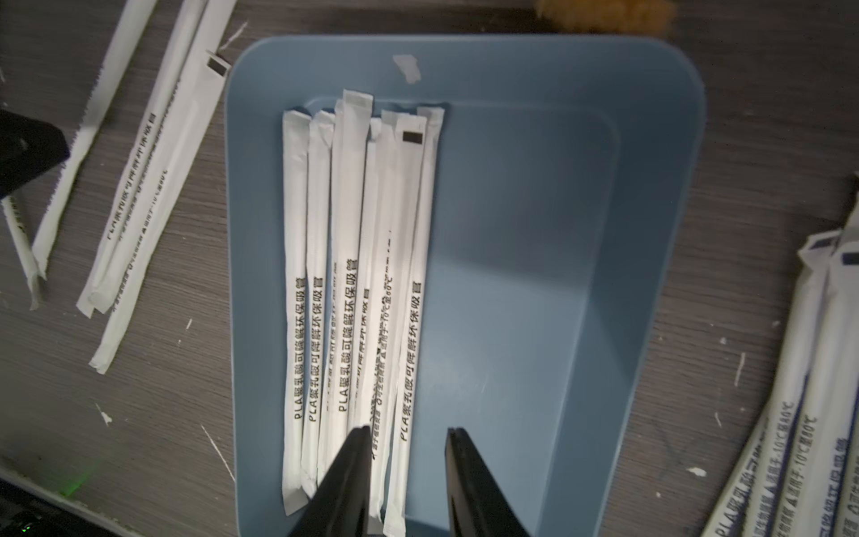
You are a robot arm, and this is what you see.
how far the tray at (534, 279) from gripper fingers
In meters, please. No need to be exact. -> 0.09 m in a straight line.
